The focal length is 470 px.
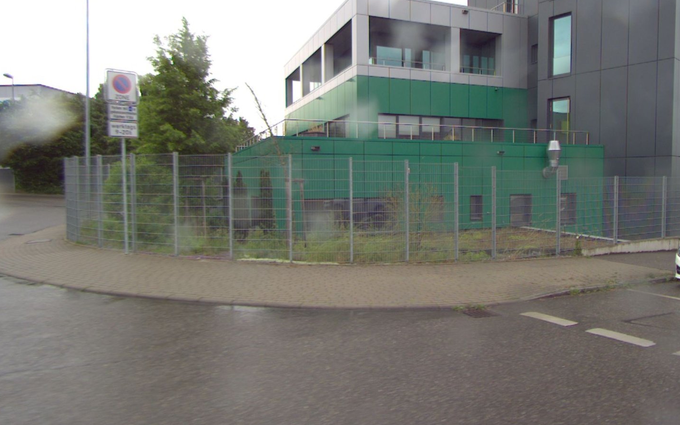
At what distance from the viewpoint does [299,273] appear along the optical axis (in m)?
8.53

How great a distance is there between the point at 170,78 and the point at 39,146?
2727cm

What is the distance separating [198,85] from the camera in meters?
13.1

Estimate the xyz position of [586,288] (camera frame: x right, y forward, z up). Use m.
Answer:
(4.35, 8.04, -1.29)

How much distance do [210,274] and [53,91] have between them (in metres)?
38.6

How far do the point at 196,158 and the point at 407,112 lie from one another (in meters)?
14.6

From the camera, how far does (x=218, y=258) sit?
9.54 m

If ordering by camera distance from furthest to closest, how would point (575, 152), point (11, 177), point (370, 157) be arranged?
point (11, 177), point (575, 152), point (370, 157)

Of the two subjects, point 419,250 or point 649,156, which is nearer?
point 419,250

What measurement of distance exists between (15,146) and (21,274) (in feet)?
99.0

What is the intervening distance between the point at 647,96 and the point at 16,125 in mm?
37216

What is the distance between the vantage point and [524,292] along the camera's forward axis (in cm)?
753

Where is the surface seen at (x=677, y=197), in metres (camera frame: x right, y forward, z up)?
(10.84, 14.44, 0.47)

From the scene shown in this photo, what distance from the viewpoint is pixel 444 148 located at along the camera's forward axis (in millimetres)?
19575

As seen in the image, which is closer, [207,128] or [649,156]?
[207,128]

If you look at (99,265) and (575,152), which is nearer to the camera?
(99,265)

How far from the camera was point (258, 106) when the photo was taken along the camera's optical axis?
11.6 metres

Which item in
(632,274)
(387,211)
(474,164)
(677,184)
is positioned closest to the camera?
(632,274)

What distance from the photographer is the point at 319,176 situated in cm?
1789

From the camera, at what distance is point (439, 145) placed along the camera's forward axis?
19.5 m

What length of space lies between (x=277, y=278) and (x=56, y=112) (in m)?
32.6

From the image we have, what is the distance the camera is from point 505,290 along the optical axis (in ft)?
24.9

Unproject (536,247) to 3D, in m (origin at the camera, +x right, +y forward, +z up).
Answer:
(5.20, 12.15, -0.88)
